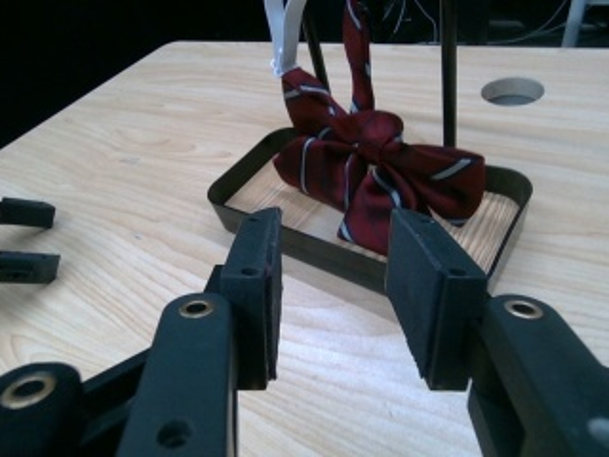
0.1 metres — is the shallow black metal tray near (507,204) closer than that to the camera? no
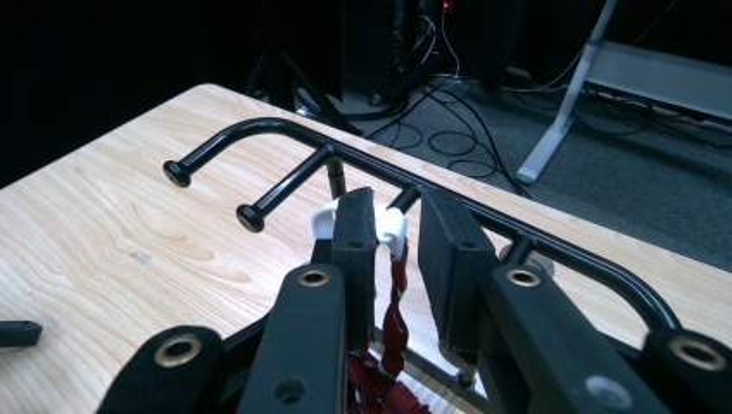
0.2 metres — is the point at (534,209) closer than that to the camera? no
